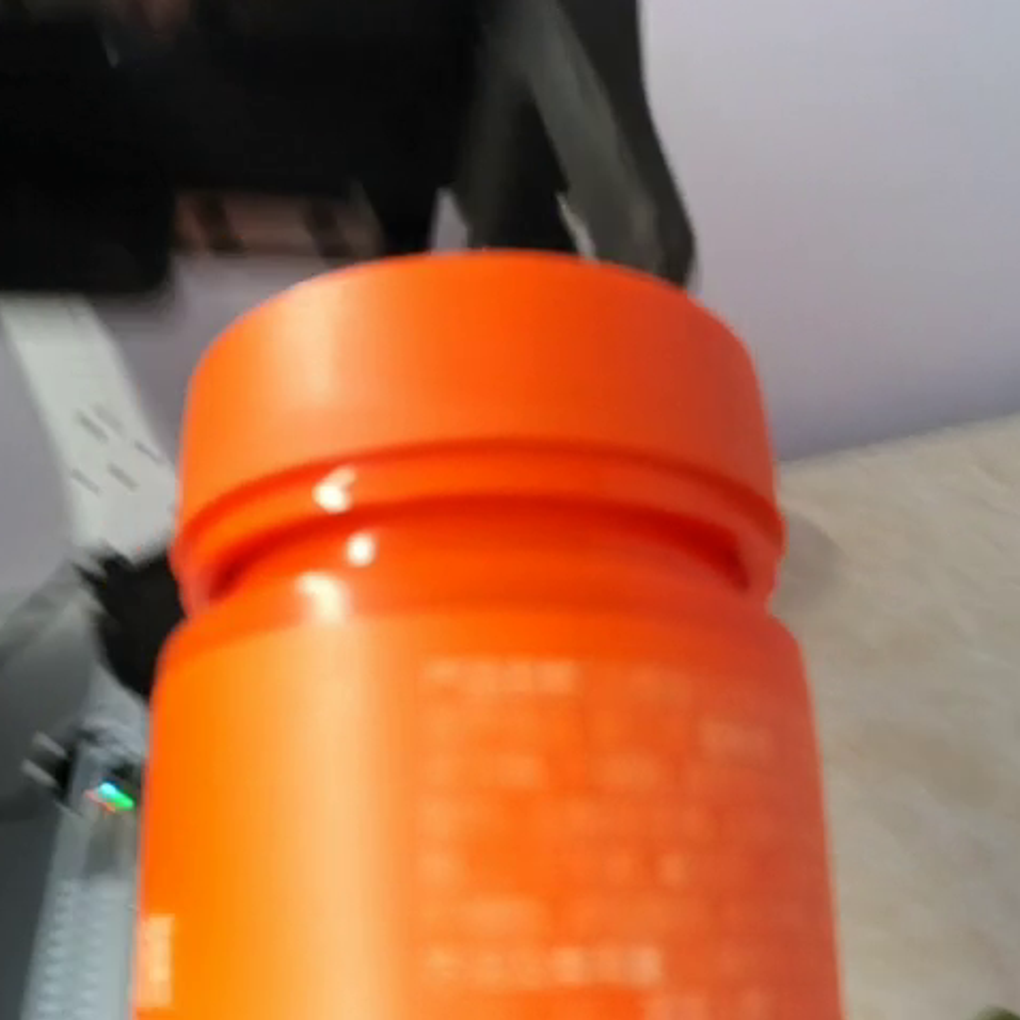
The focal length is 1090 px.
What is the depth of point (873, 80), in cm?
70.0
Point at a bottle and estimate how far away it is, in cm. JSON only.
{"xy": [483, 705], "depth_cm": 5.9}
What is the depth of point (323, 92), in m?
0.177
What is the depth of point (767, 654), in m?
0.069
